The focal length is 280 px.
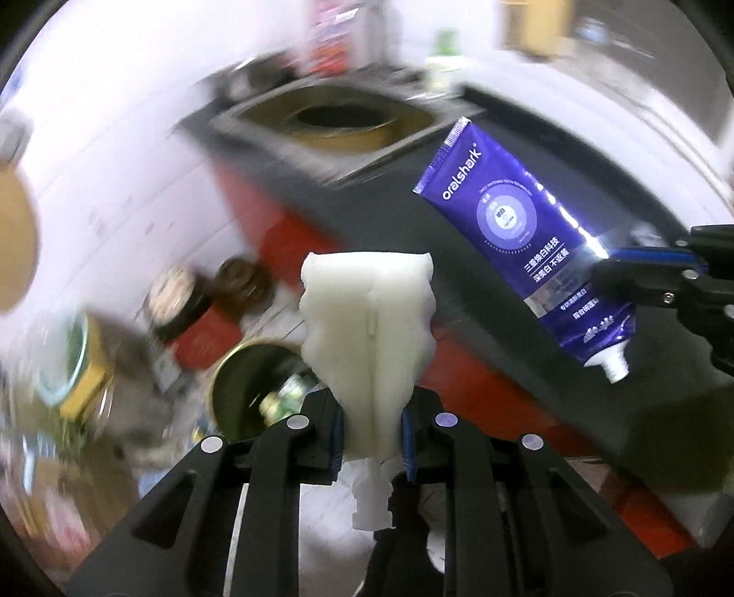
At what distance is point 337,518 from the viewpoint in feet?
2.362

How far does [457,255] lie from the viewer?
280 mm

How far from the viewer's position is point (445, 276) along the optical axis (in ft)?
0.878

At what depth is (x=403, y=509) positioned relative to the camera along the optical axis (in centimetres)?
62.5

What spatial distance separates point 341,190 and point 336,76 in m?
0.557

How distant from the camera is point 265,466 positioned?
0.058 metres

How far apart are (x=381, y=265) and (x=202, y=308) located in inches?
35.36

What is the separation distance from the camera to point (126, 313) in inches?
31.13

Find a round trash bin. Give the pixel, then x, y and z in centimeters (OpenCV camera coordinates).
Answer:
(220, 381), at (-29.4, 16.6, 49.0)

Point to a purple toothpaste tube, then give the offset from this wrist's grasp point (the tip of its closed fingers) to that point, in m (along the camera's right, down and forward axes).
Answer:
(518, 239), offset (0.074, -0.063, -0.009)

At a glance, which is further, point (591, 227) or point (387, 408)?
point (591, 227)

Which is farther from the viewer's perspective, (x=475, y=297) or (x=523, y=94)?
(x=523, y=94)

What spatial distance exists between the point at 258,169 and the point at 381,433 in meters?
0.412

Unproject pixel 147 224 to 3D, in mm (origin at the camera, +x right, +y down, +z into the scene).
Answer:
(-733, -245, 702)

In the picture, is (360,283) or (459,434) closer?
(459,434)

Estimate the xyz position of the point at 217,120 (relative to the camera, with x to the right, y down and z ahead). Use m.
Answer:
(-0.359, -0.424, 0.503)

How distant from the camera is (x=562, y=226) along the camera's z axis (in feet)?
0.334

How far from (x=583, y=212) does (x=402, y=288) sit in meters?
0.408

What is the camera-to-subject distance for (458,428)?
73mm
